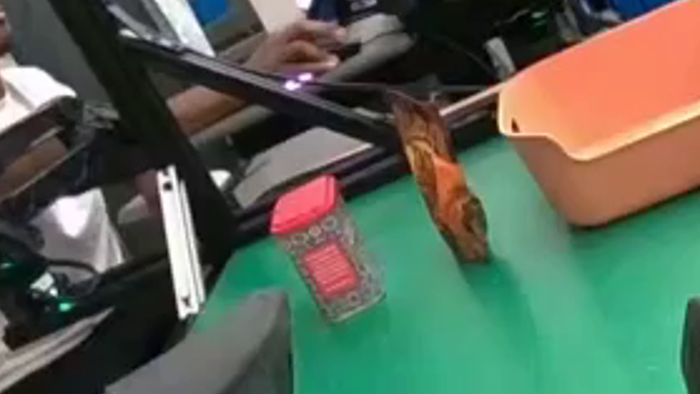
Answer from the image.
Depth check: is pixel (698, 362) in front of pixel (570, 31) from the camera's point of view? Yes
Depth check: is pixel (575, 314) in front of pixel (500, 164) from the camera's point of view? Yes
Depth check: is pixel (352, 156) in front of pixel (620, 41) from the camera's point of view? No
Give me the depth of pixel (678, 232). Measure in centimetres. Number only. 44
